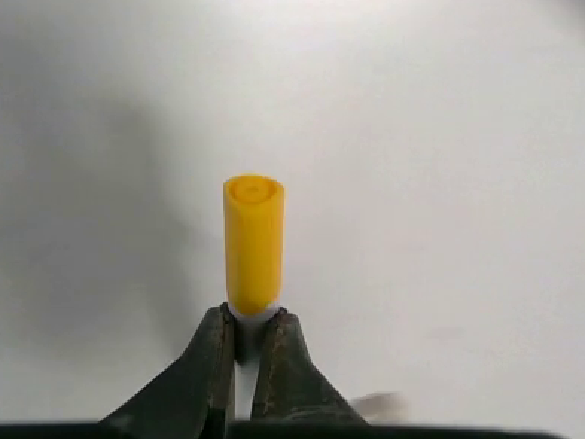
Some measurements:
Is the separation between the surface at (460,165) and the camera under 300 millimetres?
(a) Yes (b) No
(a)
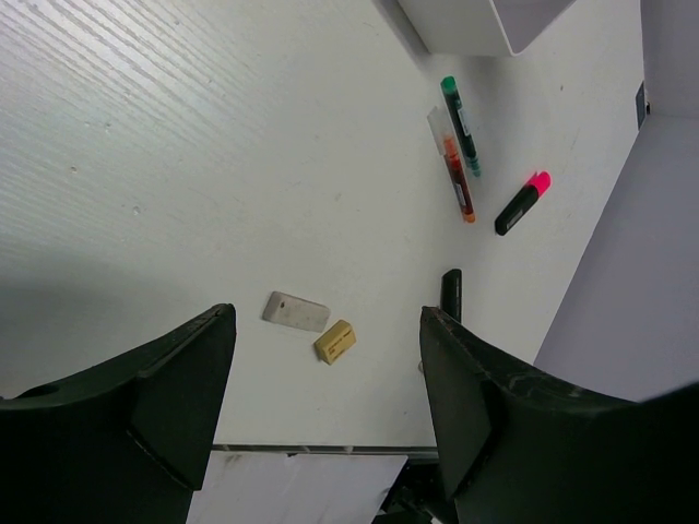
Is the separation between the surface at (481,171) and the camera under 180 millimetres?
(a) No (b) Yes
(a)
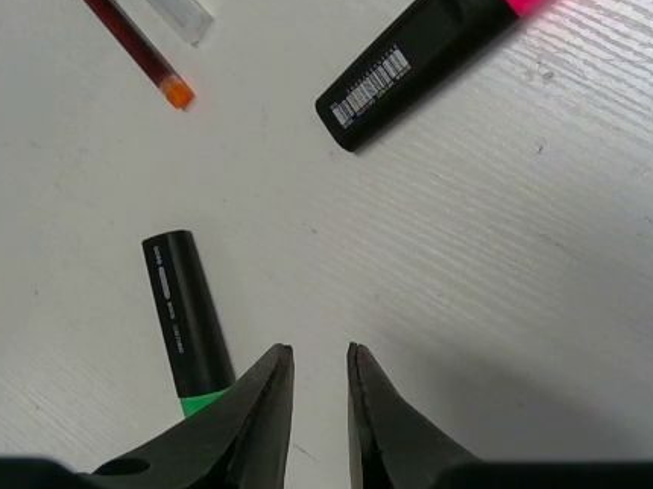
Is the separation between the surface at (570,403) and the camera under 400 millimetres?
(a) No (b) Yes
(b)
